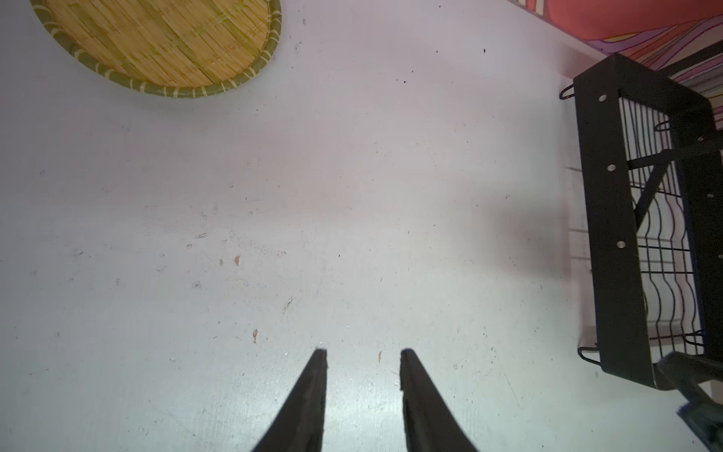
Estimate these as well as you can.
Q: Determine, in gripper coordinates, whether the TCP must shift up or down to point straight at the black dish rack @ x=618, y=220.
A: Move the gripper down.
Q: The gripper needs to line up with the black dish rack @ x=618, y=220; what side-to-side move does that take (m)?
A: Probably 0.322m to the right.
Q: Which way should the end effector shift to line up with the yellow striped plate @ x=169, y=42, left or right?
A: From what I can see, left.
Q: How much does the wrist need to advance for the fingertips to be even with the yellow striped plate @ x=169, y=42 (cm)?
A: 19.8cm along the approach axis.
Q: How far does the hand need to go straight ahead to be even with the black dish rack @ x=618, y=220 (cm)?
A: Around 22.3cm to go.
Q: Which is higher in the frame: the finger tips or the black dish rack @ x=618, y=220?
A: The black dish rack @ x=618, y=220 is higher in the frame.
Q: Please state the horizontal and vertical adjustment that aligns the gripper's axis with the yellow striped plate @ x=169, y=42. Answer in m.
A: It's 0.167m to the left and 0.119m up.
